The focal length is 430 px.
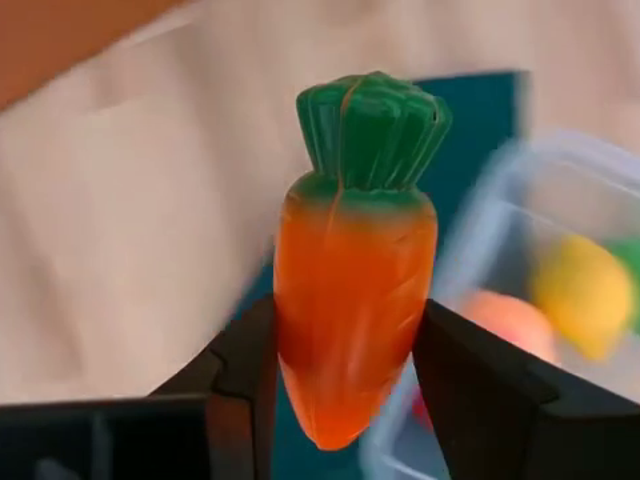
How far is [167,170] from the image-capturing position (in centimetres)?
24.1

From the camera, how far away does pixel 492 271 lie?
0.800ft

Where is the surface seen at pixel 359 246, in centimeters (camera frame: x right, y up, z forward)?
(0.7, -0.1, 8.1)

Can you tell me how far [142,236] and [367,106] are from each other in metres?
0.201

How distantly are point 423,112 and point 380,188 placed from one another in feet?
0.052

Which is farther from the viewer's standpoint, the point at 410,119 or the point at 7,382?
the point at 7,382

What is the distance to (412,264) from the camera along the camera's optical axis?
0.273 feet

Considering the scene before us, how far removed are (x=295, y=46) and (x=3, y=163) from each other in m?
0.180

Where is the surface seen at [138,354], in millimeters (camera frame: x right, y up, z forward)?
(-108, -68, 252)

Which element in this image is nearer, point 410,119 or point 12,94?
point 410,119

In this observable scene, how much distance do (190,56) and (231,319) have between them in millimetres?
149

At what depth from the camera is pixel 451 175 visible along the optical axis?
23.3 cm

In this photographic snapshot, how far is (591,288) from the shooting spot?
0.201 m

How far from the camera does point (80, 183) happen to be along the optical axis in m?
0.242

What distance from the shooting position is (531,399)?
0.215ft

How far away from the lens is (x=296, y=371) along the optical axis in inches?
3.59

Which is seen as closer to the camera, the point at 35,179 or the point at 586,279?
the point at 586,279
